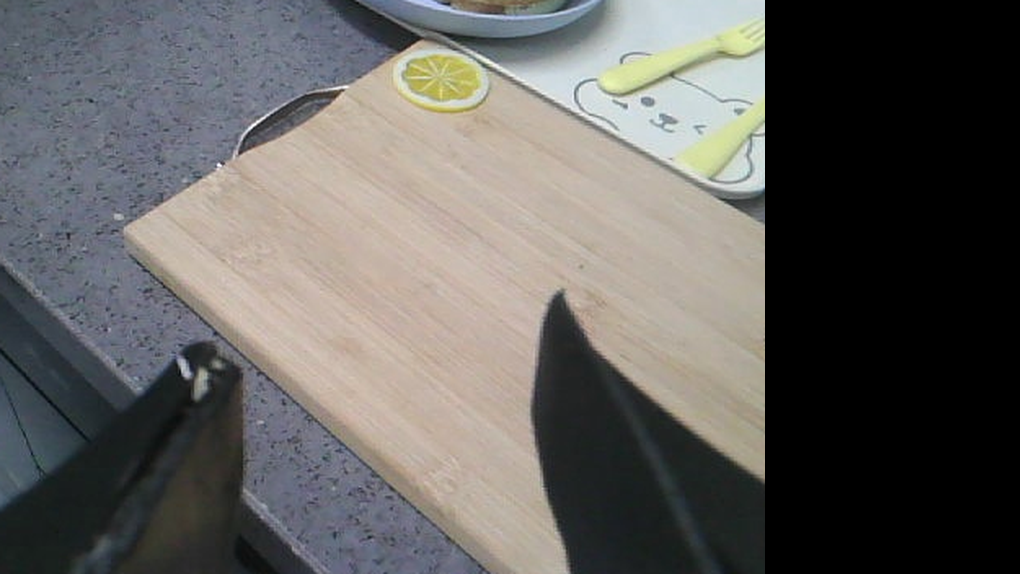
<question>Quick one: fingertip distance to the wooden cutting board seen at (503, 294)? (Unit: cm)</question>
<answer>26.6 cm.</answer>
